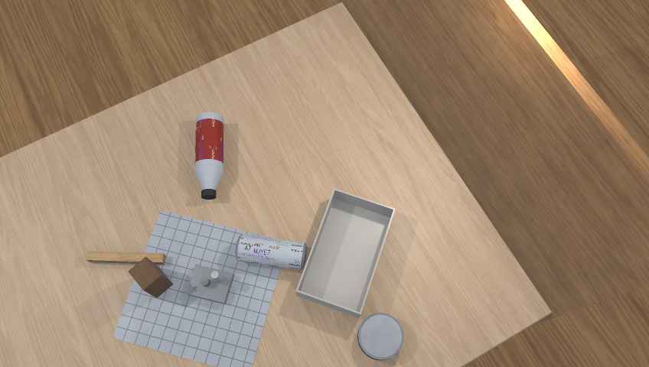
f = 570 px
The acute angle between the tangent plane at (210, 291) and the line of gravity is 90 deg.
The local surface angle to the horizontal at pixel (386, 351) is 1 deg.
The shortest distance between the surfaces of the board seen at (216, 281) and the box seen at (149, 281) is 3 centimetres.
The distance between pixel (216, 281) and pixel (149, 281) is 13 centimetres.
